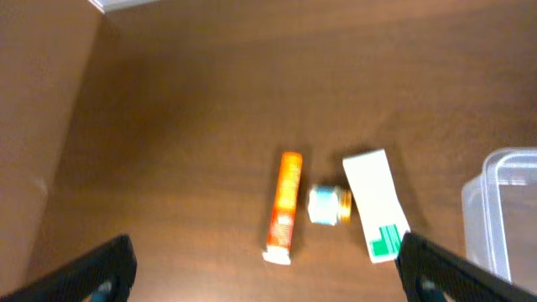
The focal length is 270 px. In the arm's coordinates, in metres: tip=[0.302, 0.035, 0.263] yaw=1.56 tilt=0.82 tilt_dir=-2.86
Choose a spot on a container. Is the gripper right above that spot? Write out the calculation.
Container: at (513, 195)
Going straight down, the gripper lands at: (332, 243)
Offset right in the picture ~ 0.203 m
Offset up in the picture ~ 0.051 m
Picture right, in the arm's axes = (cos(yaw), sin(yaw)) = (cos(1.56), sin(1.56)) = (0.011, 1.000)
Picture up, in the arm's axes = (-sin(yaw), cos(yaw)) = (-1.000, 0.011)
Move = offset right * picture right + offset up * picture up = 0.203 * (0.011, 1.000) + 0.051 * (-1.000, 0.011) = (-0.049, 0.204) m
Target = tip + move = (0.302, 0.035) + (-0.049, 0.204) = (0.253, 0.239) m
Distance to move = sqrt((-0.049)**2 + 0.204**2) = 0.210 m
Lined up (within 0.02 m)? 0.210 >= 0.02, so no
